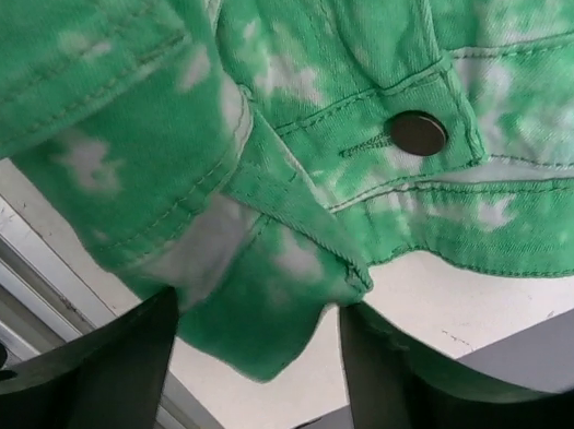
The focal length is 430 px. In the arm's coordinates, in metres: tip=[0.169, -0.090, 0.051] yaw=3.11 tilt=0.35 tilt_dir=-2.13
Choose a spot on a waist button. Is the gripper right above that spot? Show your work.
Waist button: at (417, 132)
Spot straight below the gripper: (256, 297)
Offset right in the image: about 0.052 m
Offset up in the image: about 0.054 m
Image right, in the arm's axes = (cos(yaw), sin(yaw)) = (cos(3.11), sin(3.11)) = (-1.000, 0.032)
Image up, in the arm's axes = (-sin(yaw), cos(yaw)) = (-0.032, -1.000)
Move = offset right * image right + offset up * image up = 0.052 * (-1.000, 0.032) + 0.054 * (-0.032, -1.000) = (-0.054, -0.052) m
Target = tip + move = (0.169, -0.090) + (-0.054, -0.052) = (0.115, -0.142) m
Length of the move = sqrt((-0.054)^2 + (-0.052)^2) = 0.075 m
Lined up (within 0.02 m)? 0.075 >= 0.02, so no
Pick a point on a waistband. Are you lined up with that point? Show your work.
Waistband: at (515, 228)
Spot straight below the gripper: (256, 297)
Offset right in the image: about 0.092 m
Offset up in the image: about 0.020 m
Image right, in the arm's axes = (cos(yaw), sin(yaw)) = (cos(3.11), sin(3.11)) = (-1.000, 0.032)
Image up, in the arm's axes = (-sin(yaw), cos(yaw)) = (-0.032, -1.000)
Move = offset right * image right + offset up * image up = 0.092 * (-1.000, 0.032) + 0.020 * (-0.032, -1.000) = (-0.093, -0.017) m
Target = tip + move = (0.169, -0.090) + (-0.093, -0.017) = (0.076, -0.107) m
Length of the move = sqrt((-0.093)^2 + (-0.017)^2) = 0.095 m
Lined up (within 0.02 m)? 0.095 >= 0.02, so no
